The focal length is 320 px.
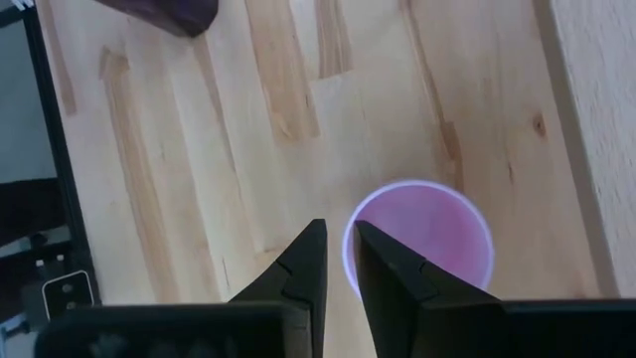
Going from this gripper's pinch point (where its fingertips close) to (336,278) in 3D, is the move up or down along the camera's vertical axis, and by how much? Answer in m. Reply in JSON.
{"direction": "down", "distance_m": 0.072}

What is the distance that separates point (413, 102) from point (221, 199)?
19.7 centimetres

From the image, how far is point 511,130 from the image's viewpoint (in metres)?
0.258

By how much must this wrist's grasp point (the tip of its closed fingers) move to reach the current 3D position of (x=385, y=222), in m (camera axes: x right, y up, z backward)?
(0.043, -0.016, -0.146)

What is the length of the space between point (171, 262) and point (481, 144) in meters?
0.309

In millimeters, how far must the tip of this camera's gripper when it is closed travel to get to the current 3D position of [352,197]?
179

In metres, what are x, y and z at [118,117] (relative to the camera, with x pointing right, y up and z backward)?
(-0.206, 0.063, -0.335)

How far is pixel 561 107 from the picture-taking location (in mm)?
250

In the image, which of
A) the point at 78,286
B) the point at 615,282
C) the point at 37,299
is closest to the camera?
the point at 615,282

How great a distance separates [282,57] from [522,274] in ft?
0.904

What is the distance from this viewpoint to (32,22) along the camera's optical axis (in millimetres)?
354

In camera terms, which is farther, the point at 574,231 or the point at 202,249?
the point at 202,249

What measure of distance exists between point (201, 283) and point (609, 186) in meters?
0.360

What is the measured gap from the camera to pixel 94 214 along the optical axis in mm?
344

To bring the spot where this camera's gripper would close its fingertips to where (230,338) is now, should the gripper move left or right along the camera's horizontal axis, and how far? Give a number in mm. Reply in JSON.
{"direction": "left", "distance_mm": 20}

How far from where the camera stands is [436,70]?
26.9 centimetres

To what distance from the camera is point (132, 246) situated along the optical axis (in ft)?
1.100

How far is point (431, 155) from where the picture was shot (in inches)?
10.68

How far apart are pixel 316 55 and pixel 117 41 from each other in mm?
213

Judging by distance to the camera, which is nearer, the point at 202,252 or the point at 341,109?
the point at 341,109

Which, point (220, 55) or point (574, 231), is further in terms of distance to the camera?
point (220, 55)

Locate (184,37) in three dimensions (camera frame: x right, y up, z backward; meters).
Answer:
(-0.130, 0.139, -0.316)

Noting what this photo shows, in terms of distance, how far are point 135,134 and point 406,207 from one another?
27.6 cm

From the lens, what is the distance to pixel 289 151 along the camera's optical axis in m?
0.297

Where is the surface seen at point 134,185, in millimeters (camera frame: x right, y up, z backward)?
(-188, -7, -333)

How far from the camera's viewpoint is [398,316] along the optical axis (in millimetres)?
71

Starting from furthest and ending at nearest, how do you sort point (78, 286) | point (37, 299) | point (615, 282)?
point (78, 286)
point (37, 299)
point (615, 282)
